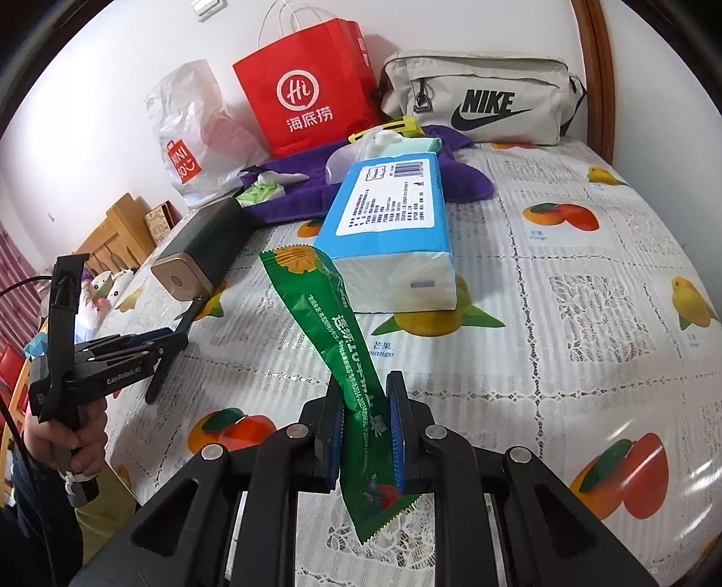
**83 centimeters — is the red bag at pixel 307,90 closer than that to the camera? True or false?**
true

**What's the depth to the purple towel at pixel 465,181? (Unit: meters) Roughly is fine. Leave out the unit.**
0.26

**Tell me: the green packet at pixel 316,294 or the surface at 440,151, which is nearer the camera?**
green packet at pixel 316,294

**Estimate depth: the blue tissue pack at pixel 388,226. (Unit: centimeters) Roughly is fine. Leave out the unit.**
17

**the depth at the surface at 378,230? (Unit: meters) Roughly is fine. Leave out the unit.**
0.17

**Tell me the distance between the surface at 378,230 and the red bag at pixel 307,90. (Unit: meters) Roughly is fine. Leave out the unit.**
0.41

